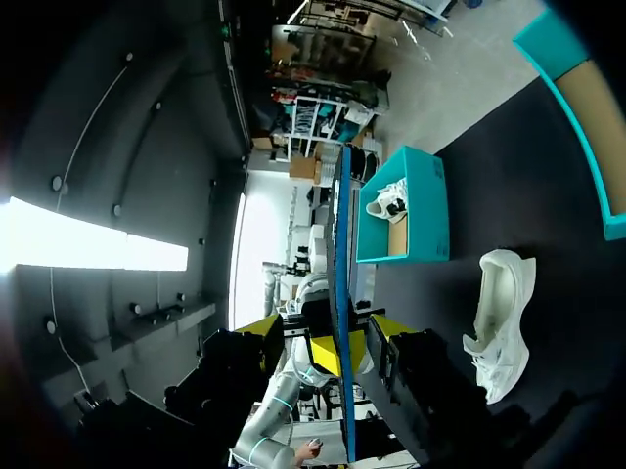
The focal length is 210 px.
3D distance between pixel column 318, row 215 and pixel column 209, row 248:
275 cm
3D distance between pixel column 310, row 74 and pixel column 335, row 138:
152 cm
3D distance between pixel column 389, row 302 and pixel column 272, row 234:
415 cm
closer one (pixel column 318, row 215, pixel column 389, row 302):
pixel column 389, row 302
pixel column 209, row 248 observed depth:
442 cm
